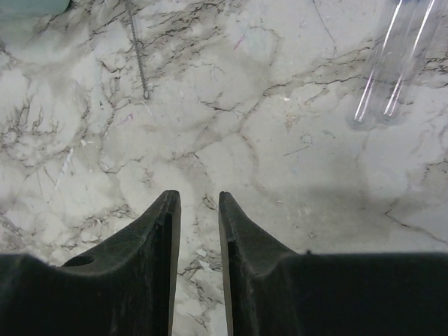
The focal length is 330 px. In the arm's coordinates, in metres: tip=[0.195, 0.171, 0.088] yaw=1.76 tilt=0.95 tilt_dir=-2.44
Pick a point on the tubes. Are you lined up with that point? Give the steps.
Tubes: pixel (385, 50)
Spot straight below the gripper: (268, 178)
Error right in the image ≈ 0.066 m
Error up in the image ≈ 0.072 m
Image right, in the arm's axes = (cos(yaw), sin(yaw)) = (cos(1.76), sin(1.76)) = (-0.188, 0.982)
Image up, in the arm's axes = (-sin(yaw), cos(yaw)) = (-0.982, -0.188)
Move = error right * image right + error up * image up = 0.066 * (-0.188, 0.982) + 0.072 * (-0.982, -0.188) = (-0.083, 0.051) m
Target = tip + move = (0.195, 0.171) + (-0.083, 0.051) = (0.112, 0.222) m
Length of the move = sqrt((-0.083)^2 + 0.051^2) = 0.097 m
Lined up (within 0.02 m)? 0.097 >= 0.02, so no
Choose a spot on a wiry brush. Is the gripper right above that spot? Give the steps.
Wiry brush: pixel (137, 43)
Spot straight below the gripper: (268, 178)
Error right in the image ≈ -0.111 m
Error up in the image ≈ 0.101 m
Image right, in the arm's axes = (cos(yaw), sin(yaw)) = (cos(1.76), sin(1.76)) = (-0.188, 0.982)
Image up, in the arm's axes = (-sin(yaw), cos(yaw)) = (-0.982, -0.188)
Move = error right * image right + error up * image up = -0.111 * (-0.188, 0.982) + 0.101 * (-0.982, -0.188) = (-0.078, -0.128) m
Target = tip + move = (0.195, 0.171) + (-0.078, -0.128) = (0.117, 0.043) m
Length of the move = sqrt((-0.078)^2 + (-0.128)^2) = 0.150 m
Lined up (within 0.02 m)? 0.150 >= 0.02, so no
